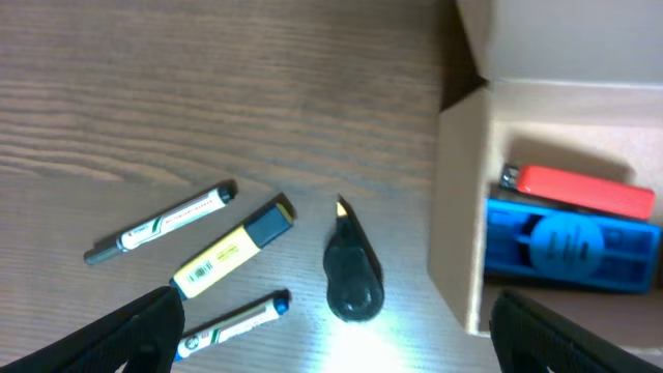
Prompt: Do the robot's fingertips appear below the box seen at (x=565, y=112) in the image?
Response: yes

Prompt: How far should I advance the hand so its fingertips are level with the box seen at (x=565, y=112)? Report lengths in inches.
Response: 6.4 inches

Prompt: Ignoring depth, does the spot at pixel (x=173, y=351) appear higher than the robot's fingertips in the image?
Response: no

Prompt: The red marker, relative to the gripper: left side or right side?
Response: right

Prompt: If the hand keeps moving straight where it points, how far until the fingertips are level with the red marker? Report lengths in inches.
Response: 5.3 inches

